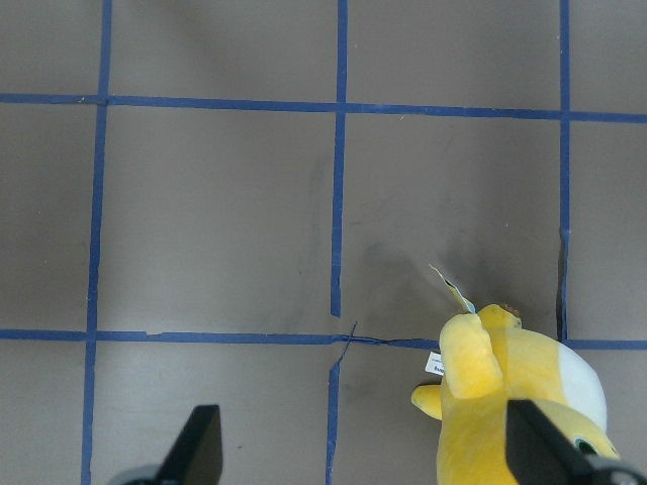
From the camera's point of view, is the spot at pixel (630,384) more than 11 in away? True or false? True.
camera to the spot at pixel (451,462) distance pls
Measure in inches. 11.9
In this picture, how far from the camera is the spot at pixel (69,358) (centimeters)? 46.2
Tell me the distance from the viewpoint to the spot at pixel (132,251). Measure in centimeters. 46.6
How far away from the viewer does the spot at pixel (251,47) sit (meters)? 0.474
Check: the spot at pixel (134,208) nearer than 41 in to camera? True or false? True.
